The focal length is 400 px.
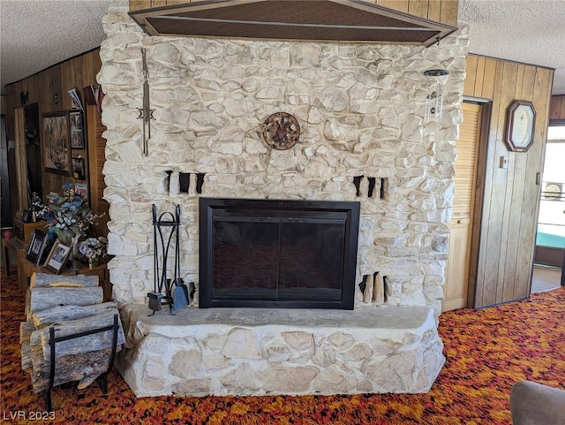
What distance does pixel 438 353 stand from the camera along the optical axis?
2754 mm

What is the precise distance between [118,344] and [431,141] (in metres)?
2.37

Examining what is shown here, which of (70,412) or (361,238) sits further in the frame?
(361,238)

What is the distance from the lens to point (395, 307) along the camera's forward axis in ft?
9.35

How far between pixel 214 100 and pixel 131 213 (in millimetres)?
924

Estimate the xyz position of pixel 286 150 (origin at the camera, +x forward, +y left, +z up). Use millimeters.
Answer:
(2668, -26, 408)

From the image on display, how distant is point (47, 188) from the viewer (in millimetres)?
4676

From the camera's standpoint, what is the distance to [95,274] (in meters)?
3.34

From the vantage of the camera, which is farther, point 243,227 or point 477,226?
point 477,226

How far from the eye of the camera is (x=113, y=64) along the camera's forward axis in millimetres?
2539

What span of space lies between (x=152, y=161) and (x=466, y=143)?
9.14ft

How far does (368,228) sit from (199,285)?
4.00 ft

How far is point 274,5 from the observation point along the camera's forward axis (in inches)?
79.0

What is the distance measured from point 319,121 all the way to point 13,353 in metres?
2.71

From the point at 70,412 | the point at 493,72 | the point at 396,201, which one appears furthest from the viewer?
the point at 493,72

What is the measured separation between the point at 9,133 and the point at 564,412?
21.3 feet

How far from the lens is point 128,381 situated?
8.36ft

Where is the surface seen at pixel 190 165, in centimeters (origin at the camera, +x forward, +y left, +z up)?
(265, 60, 31)

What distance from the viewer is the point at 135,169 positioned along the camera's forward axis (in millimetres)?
2631

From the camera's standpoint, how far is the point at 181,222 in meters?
2.70

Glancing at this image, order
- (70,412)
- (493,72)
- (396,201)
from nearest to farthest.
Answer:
1. (70,412)
2. (396,201)
3. (493,72)

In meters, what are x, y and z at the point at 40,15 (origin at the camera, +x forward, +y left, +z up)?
(2.63, 1.58, 1.28)
